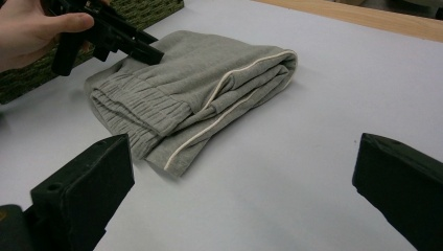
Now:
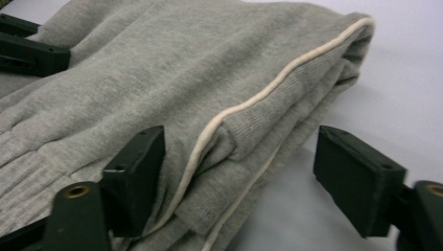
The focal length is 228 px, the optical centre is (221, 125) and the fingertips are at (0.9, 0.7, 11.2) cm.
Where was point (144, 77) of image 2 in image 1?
[203, 67]
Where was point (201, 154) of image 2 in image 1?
[222, 83]
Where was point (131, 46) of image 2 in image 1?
[197, 56]
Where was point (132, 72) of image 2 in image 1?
[198, 65]
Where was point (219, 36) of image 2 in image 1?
[237, 55]
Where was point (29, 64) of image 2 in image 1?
[148, 55]
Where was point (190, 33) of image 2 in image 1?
[225, 54]
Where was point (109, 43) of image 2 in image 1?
[185, 54]
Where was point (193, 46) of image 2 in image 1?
[225, 58]
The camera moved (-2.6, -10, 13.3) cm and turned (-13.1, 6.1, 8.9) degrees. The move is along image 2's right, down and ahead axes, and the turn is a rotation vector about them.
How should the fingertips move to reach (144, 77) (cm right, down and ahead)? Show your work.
Same point in image 1: (203, 67)
Lens distortion: small
Without the rotation = (203, 67) rotated by (13.1, -6.1, -8.9) degrees = (161, 12)
Disparity in y = 12 - 77 = -65 px
Pixels from centre = 12 - 125 = -113 px
Depth = (focal length * move down - pixels from centre * move ahead) / disparity = (228 * (-10) - (-113) * 13.3) / (-65) = (-2280 - (-1502.9)) / (-65) = -777.1 / (-65) = 12.0 cm
Right of the camera = (x - centre x) * depth / focal length = (144 - 221) * 12.0 / 228 = -4.1 cm
Down from the camera = (y - centre y) * depth / focal length = (77 - 125) * 12.0 / 228 = -2.5 cm
Offset = (right, down, depth) - fingertips = (-4.1, -2.5, 12.0) - (0.9, 0.7, 11.2) = (-5.0, -3.2, 0.8) cm
Would closing now pinch that exact spot? no
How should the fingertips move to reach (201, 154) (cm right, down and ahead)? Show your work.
Same point in image 1: (222, 83)
Lens distortion: small
Without the rotation = (222, 83) rotated by (13.1, -6.1, -8.9) degrees = (185, 28)
Disparity in y = 28 - 154 = -126 px
Pixels from centre = 28 - 125 = -97 px
Depth = (focal length * move down - pixels from centre * move ahead) / disparity = (228 * (-10) - (-97) * 13.3) / (-126) = (-2280 - (-1290.1)) / (-126) = -989.9 / (-126) = 7.9 cm
Right of the camera = (x - centre x) * depth / focal length = (201 - 221) * 7.9 / 228 = -0.7 cm
Down from the camera = (y - centre y) * depth / focal length = (154 - 125) * 7.9 / 228 = 1.0 cm
Offset = (right, down, depth) - fingertips = (-0.7, 1.0, 7.9) - (0.9, 0.7, 11.2) = (-1.6, 0.3, -3.3) cm
Would closing now pinch that exact spot? maybe
